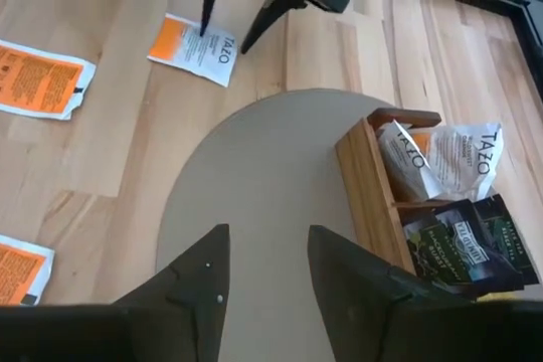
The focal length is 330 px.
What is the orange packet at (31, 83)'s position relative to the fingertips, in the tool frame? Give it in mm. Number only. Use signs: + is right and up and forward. [-187, +38, +185]
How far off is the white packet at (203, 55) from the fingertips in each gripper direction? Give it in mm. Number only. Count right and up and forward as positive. [-51, +60, +253]
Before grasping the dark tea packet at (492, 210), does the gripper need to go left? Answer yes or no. no
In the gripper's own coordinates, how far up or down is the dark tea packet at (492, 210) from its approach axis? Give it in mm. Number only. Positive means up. -50
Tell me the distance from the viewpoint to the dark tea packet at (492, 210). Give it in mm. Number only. 243
